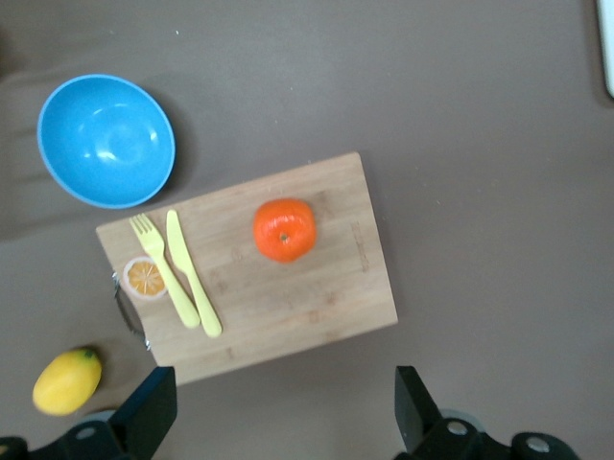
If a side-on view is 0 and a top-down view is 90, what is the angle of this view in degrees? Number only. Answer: 75
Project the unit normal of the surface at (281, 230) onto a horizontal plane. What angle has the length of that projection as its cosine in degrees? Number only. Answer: 83
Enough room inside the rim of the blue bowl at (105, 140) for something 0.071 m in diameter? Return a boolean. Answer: True
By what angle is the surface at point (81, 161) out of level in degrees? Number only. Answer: 42
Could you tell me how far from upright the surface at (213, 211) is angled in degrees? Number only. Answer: 90
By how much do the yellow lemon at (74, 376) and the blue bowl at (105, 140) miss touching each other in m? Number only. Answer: 0.197
